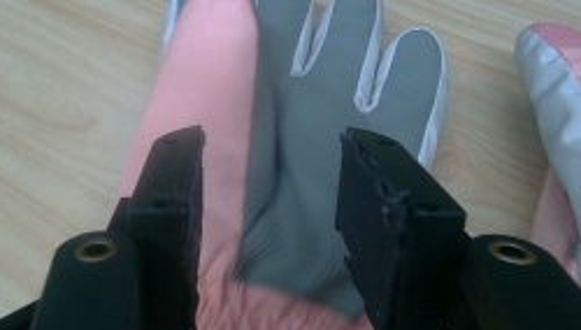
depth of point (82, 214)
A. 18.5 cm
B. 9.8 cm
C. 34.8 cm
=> A. 18.5 cm
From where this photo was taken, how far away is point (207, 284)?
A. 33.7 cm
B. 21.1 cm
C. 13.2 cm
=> C. 13.2 cm
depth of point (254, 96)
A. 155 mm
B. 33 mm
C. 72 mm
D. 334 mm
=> A. 155 mm
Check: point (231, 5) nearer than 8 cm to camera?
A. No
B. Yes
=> A. No
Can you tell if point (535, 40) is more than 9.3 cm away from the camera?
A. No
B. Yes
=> B. Yes
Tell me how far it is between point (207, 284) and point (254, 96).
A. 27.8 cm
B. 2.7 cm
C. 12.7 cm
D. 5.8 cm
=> D. 5.8 cm
